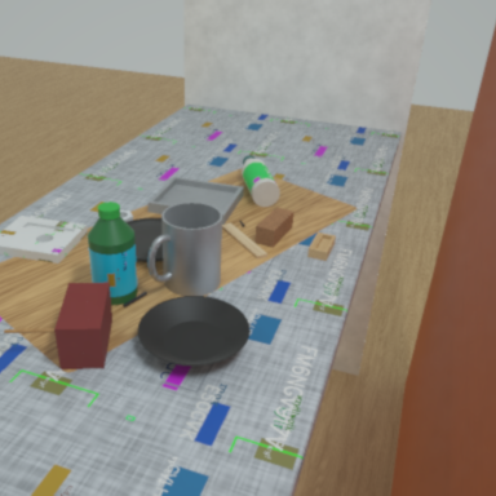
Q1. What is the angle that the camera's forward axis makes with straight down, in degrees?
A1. Approximately 60 degrees.

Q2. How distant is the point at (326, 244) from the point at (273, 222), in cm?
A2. Approximately 9.8 centimetres.

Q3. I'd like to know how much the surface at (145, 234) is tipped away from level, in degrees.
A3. Approximately 2 degrees.

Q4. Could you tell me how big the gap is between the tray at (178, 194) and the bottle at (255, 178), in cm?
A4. Approximately 0.8 centimetres.

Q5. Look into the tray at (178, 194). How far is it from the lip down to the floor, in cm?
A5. Approximately 1.3 centimetres.

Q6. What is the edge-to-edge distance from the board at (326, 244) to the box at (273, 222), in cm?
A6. Approximately 5.5 centimetres.

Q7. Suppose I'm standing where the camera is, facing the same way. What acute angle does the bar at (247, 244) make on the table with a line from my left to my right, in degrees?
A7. Approximately 59 degrees.

